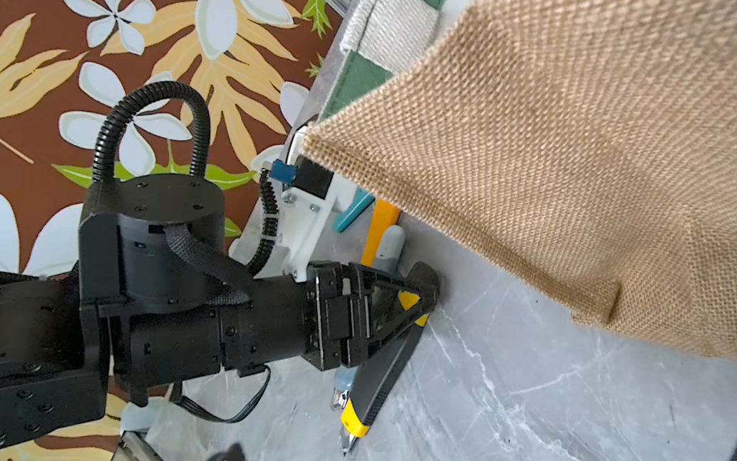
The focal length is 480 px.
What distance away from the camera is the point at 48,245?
698 millimetres

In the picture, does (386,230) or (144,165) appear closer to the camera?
(386,230)

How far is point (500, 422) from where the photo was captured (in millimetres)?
331

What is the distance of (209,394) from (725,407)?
0.564 meters

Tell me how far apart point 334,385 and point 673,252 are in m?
0.335

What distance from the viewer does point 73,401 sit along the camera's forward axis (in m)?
0.312

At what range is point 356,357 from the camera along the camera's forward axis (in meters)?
0.363

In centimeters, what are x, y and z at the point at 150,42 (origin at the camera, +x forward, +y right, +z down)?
(74.9, -29.4, -24.8)

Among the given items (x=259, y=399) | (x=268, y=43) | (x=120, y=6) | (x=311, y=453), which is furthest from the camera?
(x=268, y=43)

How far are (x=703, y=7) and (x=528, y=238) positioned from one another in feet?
0.521

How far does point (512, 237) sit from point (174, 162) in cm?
64.7

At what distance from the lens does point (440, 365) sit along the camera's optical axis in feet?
1.280

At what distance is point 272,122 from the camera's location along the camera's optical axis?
2.834ft

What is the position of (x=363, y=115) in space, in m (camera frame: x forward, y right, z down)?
(0.173, 0.000, -0.038)

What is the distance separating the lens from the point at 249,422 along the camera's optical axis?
0.559 m

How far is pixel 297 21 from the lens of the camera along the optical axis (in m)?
0.880

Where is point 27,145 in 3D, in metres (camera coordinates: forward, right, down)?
(0.678, -0.395, -0.098)

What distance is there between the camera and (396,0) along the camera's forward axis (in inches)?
8.44

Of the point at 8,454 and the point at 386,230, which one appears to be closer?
the point at 386,230

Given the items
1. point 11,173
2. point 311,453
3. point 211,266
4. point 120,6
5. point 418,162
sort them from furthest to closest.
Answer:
1. point 120,6
2. point 11,173
3. point 311,453
4. point 211,266
5. point 418,162

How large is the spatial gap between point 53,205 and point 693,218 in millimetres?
728

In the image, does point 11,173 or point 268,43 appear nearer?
point 11,173

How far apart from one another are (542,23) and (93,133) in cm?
71.8
